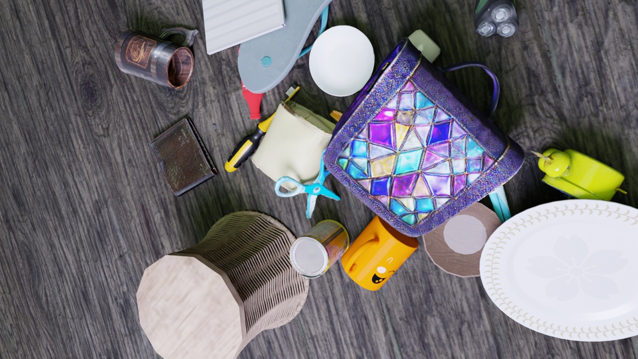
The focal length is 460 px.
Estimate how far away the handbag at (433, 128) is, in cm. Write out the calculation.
Edge pixels: (382, 60), (507, 181)
Real size ≈ 22.9 cm
Apparent size = √((507 − 382)² + (181 − 60)²) = 174 px
Distance = focal length × real size / apparent size = 460 × 22.9 / 174 = 60.5 cm
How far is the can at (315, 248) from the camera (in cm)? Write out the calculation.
Edge pixels: (295, 270), (342, 225)
Real size ≈ 10.3 cm
Apparent size = √((342 − 295)² + (270 − 225)²) = 65 px
Distance = focal length × real size / apparent size = 460 × 10.3 / 65 = 72.9 cm
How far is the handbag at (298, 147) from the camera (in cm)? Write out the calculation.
Edge pixels: (312, 111), (275, 181)
Real size ≈ 12.7 cm
Apparent size = √((312 − 275)² + (181 − 111)²) = 79 px
Distance = focal length × real size / apparent size = 460 × 12.7 / 79 = 73.9 cm
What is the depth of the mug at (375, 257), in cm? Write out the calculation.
Edge pixels: (397, 230), (354, 281)
Real size ≈ 10.1 cm
Apparent size = √((397 − 354)² + (281 − 230)²) = 67 px
Distance = focal length × real size / apparent size = 460 × 10.1 / 67 = 69.3 cm
